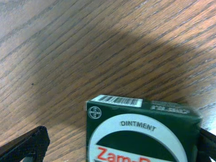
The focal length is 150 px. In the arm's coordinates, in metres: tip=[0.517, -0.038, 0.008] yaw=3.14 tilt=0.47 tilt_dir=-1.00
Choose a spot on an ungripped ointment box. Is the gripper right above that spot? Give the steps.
Ungripped ointment box: pixel (142, 128)
Going straight down, the gripper lands at: (112, 132)
Error right in the picture ≈ 0.020 m
Error up in the picture ≈ 0.010 m
Picture right, in the arm's axes = (cos(yaw), sin(yaw)) = (cos(3.14), sin(3.14)) = (-1.000, 0.002)
Picture up, in the arm's axes = (-sin(yaw), cos(yaw)) = (-0.002, -1.000)
Move = error right · picture right + error up · picture up = 0.020 · (-1.000, 0.002) + 0.010 · (-0.002, -1.000) = (-0.020, -0.010) m
New position = tip + move = (0.517, -0.038) + (-0.020, -0.010) = (0.497, -0.048) m
Distance to move = √((-0.020)² + (-0.010)²) = 0.022 m
Lined up (within 0.02 m)? 0.022 ≥ 0.02, so no
